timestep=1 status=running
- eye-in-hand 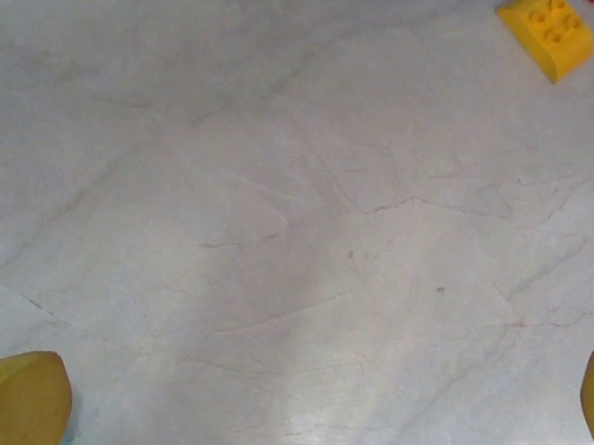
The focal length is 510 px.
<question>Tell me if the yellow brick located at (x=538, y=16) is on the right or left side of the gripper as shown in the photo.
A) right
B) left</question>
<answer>A)</answer>
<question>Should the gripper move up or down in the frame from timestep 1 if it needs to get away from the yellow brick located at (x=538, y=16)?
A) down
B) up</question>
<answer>A)</answer>
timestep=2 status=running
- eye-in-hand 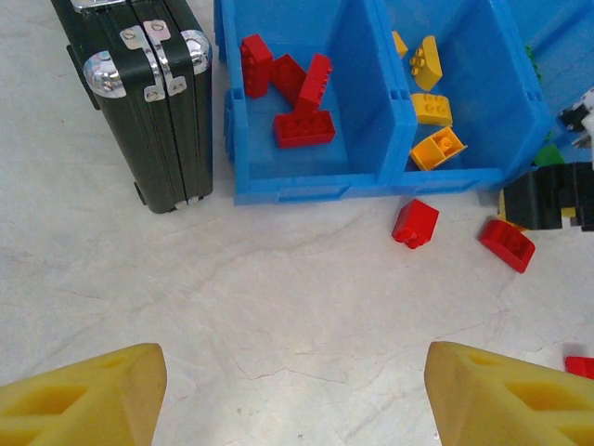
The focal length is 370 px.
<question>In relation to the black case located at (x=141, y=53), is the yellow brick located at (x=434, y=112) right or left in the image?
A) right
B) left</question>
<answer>A)</answer>
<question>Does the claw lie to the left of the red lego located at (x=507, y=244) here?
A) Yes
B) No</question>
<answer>A)</answer>
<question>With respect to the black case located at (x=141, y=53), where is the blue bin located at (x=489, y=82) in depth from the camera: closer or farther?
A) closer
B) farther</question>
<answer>B)</answer>
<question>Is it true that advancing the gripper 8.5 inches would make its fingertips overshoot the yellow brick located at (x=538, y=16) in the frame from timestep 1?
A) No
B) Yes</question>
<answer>A)</answer>
